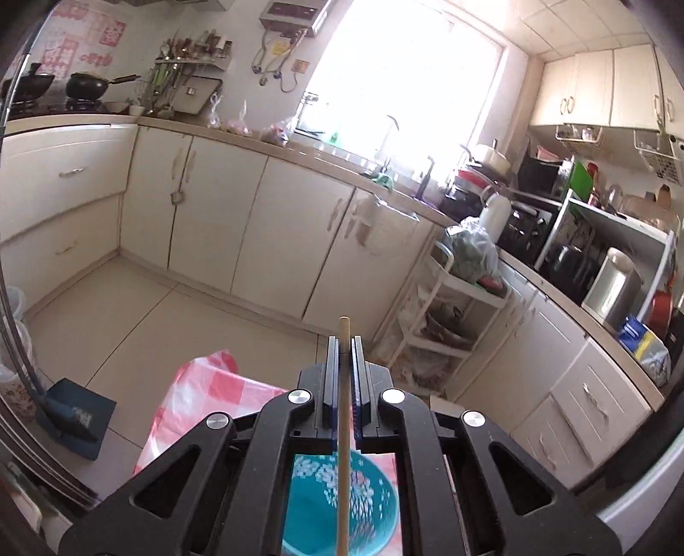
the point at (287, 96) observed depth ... 1.35 m.
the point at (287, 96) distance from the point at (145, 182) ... 0.99 m.
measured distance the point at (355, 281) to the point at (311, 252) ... 0.25 m.
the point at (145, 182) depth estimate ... 1.00 m.
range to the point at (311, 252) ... 1.17 m.
